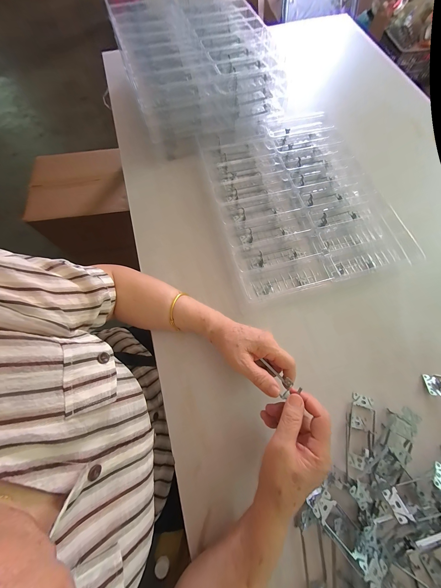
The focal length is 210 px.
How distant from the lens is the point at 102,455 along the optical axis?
8.29 inches

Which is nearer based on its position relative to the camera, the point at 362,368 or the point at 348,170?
the point at 362,368

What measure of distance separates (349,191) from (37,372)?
23.93 inches

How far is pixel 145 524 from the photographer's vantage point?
22.3cm

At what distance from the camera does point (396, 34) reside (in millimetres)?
1451

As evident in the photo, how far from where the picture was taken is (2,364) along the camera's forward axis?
168mm

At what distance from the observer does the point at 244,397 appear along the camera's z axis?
13.22 inches

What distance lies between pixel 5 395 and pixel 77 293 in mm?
135

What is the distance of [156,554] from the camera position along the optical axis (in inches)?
26.98

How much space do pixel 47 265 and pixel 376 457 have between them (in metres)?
0.533

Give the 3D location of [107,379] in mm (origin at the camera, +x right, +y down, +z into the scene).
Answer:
(-127, 95, 232)

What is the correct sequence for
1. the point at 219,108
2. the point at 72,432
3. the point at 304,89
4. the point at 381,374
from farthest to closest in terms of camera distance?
the point at 304,89 → the point at 219,108 → the point at 381,374 → the point at 72,432

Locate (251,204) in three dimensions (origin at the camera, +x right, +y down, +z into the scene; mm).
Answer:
(67, -192, 448)

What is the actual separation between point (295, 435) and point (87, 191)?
106.9 cm

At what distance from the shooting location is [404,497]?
0.990ft

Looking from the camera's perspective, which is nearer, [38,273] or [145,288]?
[38,273]

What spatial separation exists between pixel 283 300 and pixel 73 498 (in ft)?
1.194

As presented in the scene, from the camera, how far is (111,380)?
0.234 meters

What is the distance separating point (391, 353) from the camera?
1.245ft

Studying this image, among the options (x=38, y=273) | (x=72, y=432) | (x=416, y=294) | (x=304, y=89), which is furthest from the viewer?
(x=304, y=89)

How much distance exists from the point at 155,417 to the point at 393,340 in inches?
18.31

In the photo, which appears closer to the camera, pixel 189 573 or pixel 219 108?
pixel 189 573

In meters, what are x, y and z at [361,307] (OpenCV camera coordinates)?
(0.279, 0.026, 0.411)
